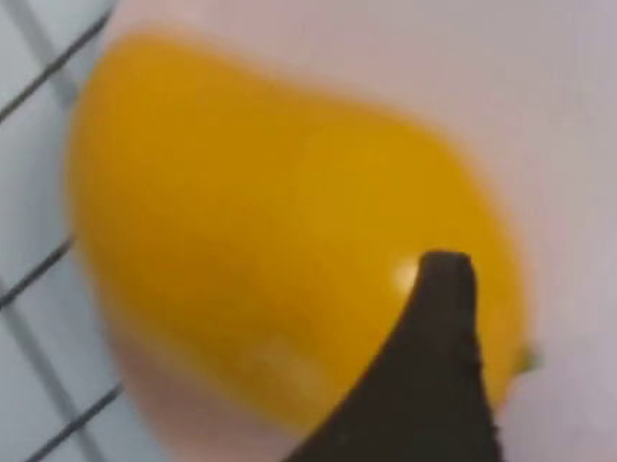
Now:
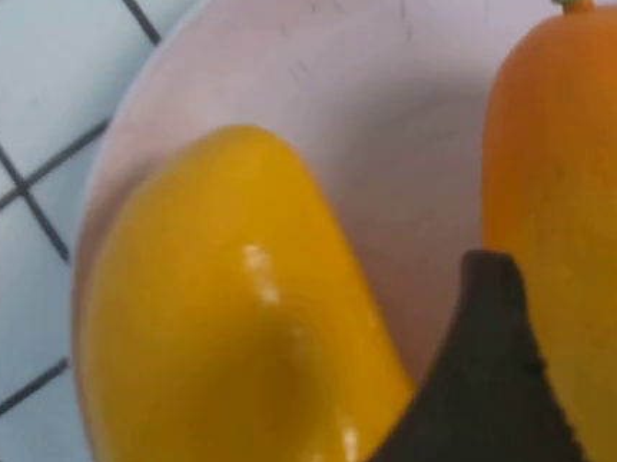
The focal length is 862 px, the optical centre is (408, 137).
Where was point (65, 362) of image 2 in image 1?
hidden
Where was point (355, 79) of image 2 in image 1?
out of view
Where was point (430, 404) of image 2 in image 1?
on the gripper
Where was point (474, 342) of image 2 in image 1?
on the gripper
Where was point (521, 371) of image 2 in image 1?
on the gripper
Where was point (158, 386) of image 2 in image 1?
[152, 188]
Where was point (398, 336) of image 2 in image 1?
hidden
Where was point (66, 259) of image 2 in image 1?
hidden
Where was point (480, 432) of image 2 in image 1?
on the gripper
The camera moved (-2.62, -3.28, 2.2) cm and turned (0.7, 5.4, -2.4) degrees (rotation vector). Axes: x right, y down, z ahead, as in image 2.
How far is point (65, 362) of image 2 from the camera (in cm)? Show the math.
Match in image 1: hidden, so can't triangulate
Depth ≈ 21.3 cm
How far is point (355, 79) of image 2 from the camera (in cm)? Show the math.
Match in image 1: out of view, so can't triangulate
Depth ≈ 19.4 cm
